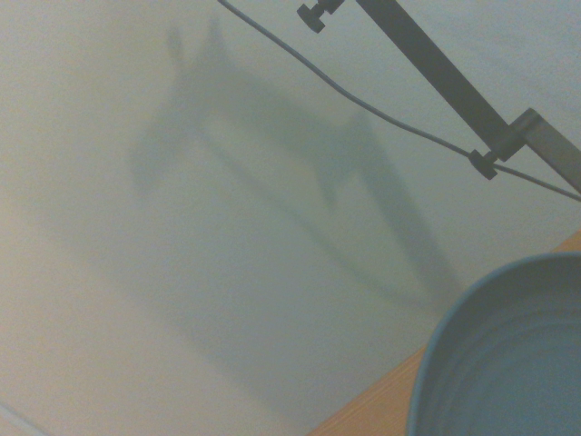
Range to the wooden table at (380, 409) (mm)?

~462 mm

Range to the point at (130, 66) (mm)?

~668 mm

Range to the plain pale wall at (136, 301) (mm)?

~781 mm

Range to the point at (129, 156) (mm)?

~704 mm

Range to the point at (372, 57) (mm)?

~668 mm

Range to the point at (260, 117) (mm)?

~691 mm

